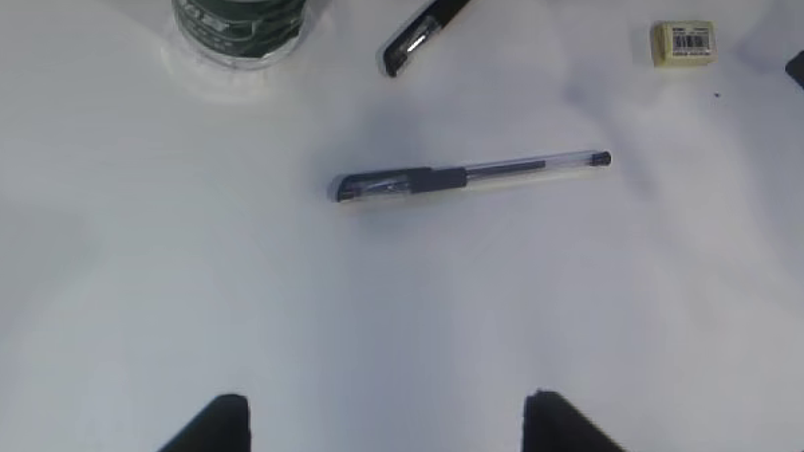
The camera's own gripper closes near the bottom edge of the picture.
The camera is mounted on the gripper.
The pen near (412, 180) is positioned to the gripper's right.
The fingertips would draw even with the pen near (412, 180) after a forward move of 9 inches.
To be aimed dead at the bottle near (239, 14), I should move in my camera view up.
